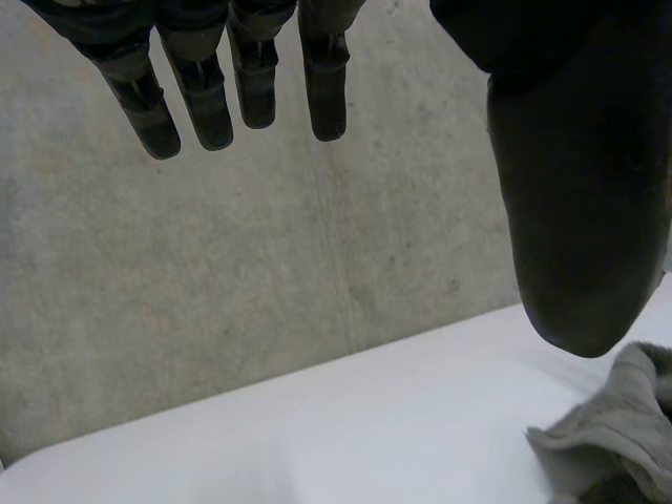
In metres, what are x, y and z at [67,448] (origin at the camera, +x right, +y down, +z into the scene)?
(-0.405, 0.291, 0.614)

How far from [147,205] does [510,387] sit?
60.4 cm

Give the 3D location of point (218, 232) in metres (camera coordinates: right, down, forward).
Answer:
(-0.189, -0.037, 0.659)

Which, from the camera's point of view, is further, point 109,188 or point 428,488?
point 109,188

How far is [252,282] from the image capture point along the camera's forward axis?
68.3 cm

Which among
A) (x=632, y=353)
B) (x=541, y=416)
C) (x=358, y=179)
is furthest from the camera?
(x=358, y=179)

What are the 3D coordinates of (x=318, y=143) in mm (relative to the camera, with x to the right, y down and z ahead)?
(-30, -186, 682)

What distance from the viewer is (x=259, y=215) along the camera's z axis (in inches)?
26.46

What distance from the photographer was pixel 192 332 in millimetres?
669

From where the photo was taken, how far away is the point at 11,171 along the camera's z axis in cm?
57.6

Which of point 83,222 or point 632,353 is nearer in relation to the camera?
point 632,353

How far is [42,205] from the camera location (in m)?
0.591

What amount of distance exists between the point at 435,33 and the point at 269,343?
0.607m

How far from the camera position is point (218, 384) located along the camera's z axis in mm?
689

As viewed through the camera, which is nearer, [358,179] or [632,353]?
[632,353]

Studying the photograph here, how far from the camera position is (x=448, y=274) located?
0.775 m

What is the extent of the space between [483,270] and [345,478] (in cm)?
48.2

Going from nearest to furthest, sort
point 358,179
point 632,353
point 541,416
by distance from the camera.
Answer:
point 632,353, point 541,416, point 358,179

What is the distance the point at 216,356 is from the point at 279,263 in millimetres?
187

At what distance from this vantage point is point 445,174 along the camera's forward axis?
74.7 cm

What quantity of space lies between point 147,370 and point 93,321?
0.111 meters

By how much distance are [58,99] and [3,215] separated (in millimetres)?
183

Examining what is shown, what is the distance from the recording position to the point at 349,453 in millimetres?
504
